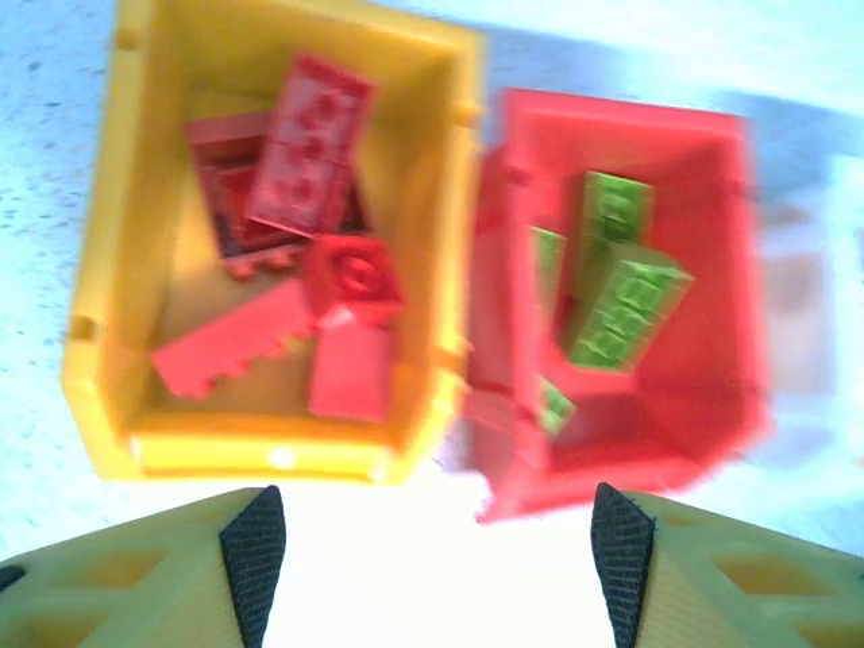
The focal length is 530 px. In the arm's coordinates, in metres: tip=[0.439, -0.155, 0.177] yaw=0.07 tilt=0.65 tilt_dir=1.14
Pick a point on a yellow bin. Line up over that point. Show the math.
Yellow bin: at (193, 60)
Where the gripper would land: (335, 435)
Gap right in the picture ~ -0.059 m
Gap up in the picture ~ 0.148 m
Picture right, in the arm's axes = (cos(yaw), sin(yaw)) = (cos(0.07), sin(0.07)) = (0.998, 0.070)
Picture up, in the arm's axes = (-sin(yaw), cos(yaw)) = (-0.070, 0.998)
Move = gap right * picture right + gap up * picture up = -0.059 * (0.998, 0.070) + 0.148 * (-0.070, 0.998) = (-0.069, 0.144) m
Goal = tip + move = (0.439, -0.155) + (-0.069, 0.144) = (0.370, -0.011) m
Distance to move = sqrt((-0.069)**2 + 0.144**2) = 0.160 m
Lined up already (within 0.02 m)? 0.160 >= 0.02, so no
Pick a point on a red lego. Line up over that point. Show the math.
Red lego: at (304, 176)
Where the gripper would land: (335, 435)
Gap right in the picture ~ -0.016 m
Gap up in the picture ~ 0.098 m
Picture right, in the arm's axes = (cos(yaw), sin(yaw)) = (cos(0.07), sin(0.07)) = (0.998, 0.070)
Picture up, in the arm's axes = (-sin(yaw), cos(yaw)) = (-0.070, 0.998)
Move = gap right * picture right + gap up * picture up = -0.016 * (0.998, 0.070) + 0.098 * (-0.070, 0.998) = (-0.023, 0.097) m
Goal = tip + move = (0.439, -0.155) + (-0.023, 0.097) = (0.416, -0.058) m
Distance to move = sqrt((-0.023)**2 + 0.097**2) = 0.100 m
Lined up already (within 0.02 m)? 0.100 >= 0.02, so no
